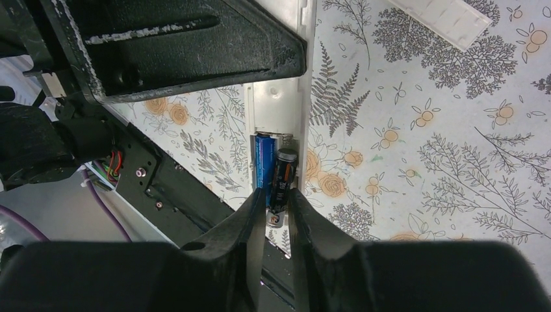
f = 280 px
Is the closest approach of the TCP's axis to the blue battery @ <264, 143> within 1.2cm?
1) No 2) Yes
1) No
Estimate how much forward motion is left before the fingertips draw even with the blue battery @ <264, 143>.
1.2cm
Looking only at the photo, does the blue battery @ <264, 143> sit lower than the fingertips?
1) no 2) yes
1) no
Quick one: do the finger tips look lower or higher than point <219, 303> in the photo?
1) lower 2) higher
2) higher
